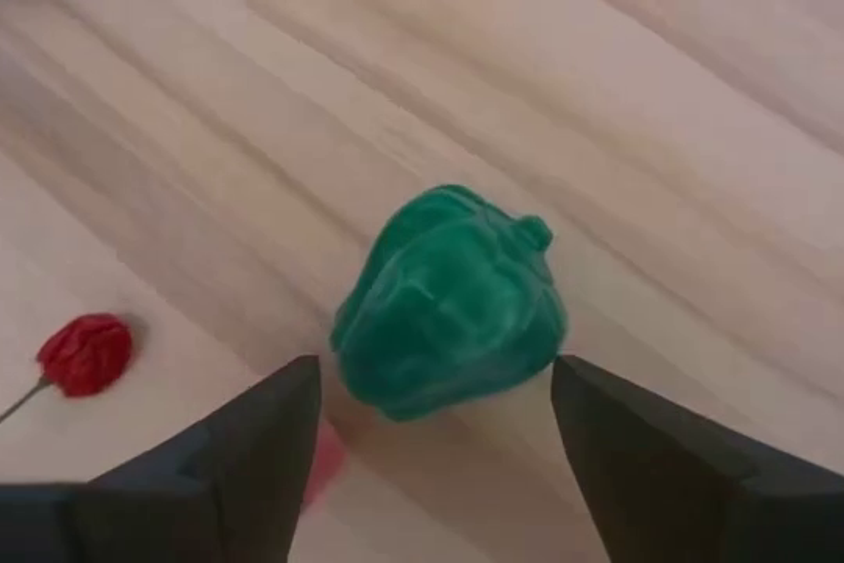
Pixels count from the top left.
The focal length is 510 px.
How far should I advance the hand so its fingertips are level with the thin stem at (5, 415)? ~1.6 inches
Are the gripper and the thin stem at (5, 415) aligned to within 2 inches? True or false? false
